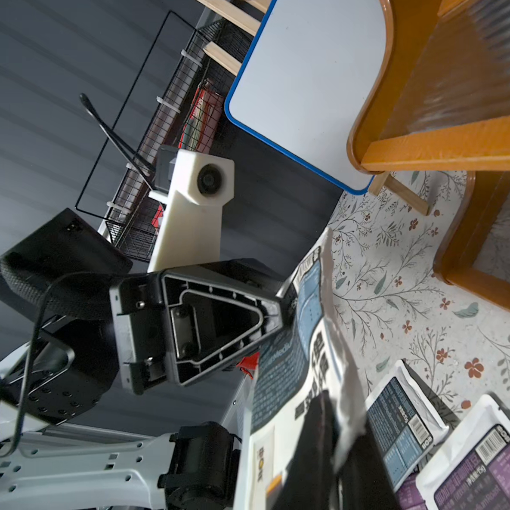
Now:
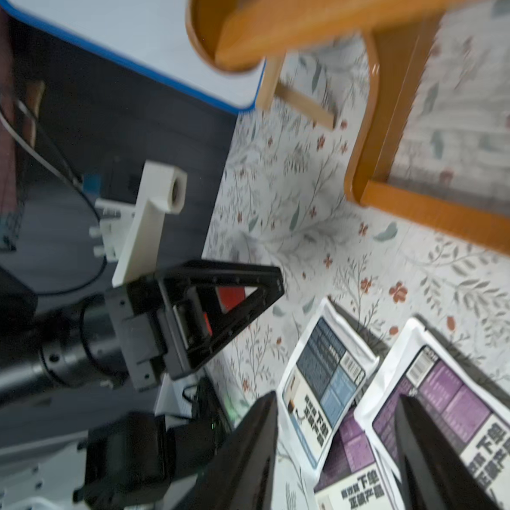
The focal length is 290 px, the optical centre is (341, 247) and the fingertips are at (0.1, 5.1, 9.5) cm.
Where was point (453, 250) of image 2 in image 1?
out of view
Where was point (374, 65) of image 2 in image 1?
[471, 174]
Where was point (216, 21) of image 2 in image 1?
[366, 144]
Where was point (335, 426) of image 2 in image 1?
[396, 486]
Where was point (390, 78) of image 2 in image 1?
[484, 182]
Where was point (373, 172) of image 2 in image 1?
[460, 256]
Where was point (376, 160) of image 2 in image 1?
[464, 246]
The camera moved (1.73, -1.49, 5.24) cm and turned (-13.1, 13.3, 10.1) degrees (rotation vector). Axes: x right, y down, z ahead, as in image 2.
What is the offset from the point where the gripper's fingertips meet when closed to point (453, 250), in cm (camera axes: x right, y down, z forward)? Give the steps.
Match in image 1: out of view, so can't triangulate
Depth ≈ 20.9 cm
Right of the camera = (x - centre x) · depth / focal length = (453 - 341) · 20.9 / 290 = 8.1 cm
Down from the camera = (y - centre y) · depth / focal length = (250 - 247) · 20.9 / 290 = 0.2 cm
From the fingertips = (right, down, depth) - fingertips = (8.1, 0.2, 20.9) - (0.1, 5.1, 9.5) = (8.0, -4.9, 11.4) cm
Between the fingers? no
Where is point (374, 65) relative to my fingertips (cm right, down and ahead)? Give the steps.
Match in image 1: (471, 174)
Lens distortion: small, but non-square pixels can throw off triangulation
Depth ≈ 21.6 cm
Right of the camera ≈ 2.5 cm
Down from the camera ≈ -12.7 cm
From the fingertips = (right, down, depth) - fingertips = (2.5, -12.7, 21.6) - (0.1, 5.1, 9.5) = (2.4, -17.8, 12.1) cm
Between the fingers? no
